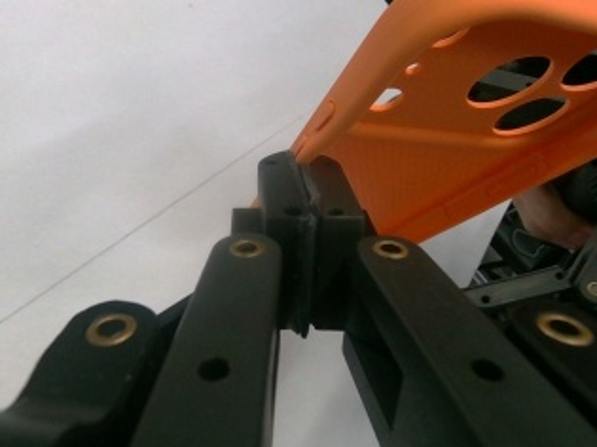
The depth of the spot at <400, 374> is 74 millimetres.
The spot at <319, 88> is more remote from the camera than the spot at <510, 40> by 259 millimetres.
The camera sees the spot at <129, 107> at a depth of 256 millimetres.
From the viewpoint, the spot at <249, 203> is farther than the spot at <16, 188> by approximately 75 millimetres.
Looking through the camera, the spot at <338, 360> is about 266 millimetres away.
